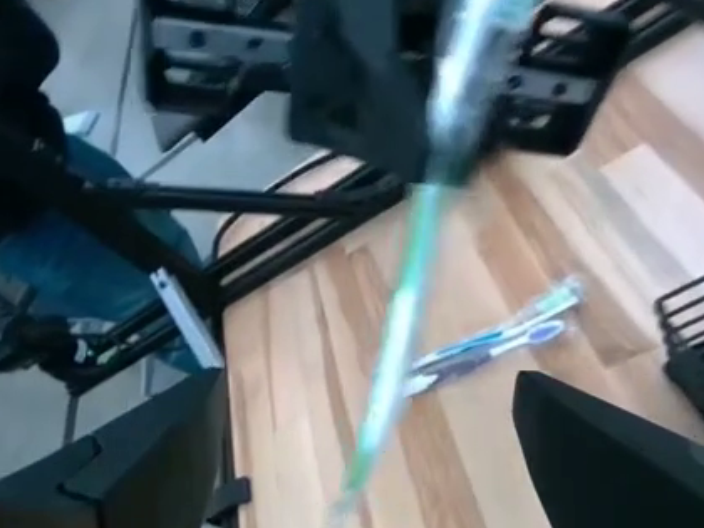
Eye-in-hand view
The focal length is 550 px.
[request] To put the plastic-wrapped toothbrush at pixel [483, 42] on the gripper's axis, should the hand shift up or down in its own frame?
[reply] Up
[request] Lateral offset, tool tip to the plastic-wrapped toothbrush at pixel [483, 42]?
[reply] Right by 31 mm
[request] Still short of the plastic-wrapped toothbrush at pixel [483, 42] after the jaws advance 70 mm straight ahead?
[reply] No
